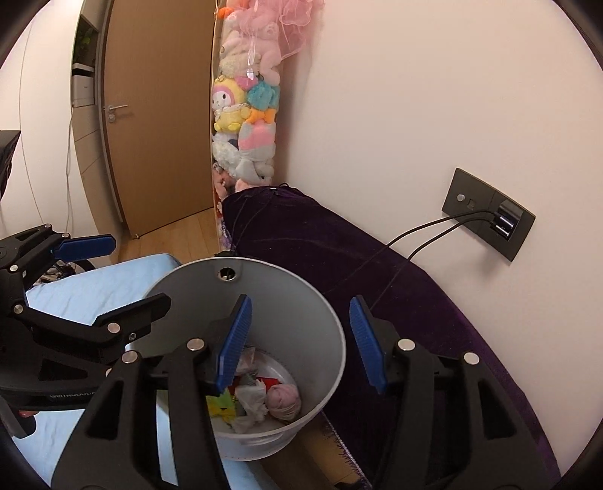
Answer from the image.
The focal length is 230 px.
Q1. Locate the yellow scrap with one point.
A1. (222, 405)

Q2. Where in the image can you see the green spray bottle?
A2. not in this picture

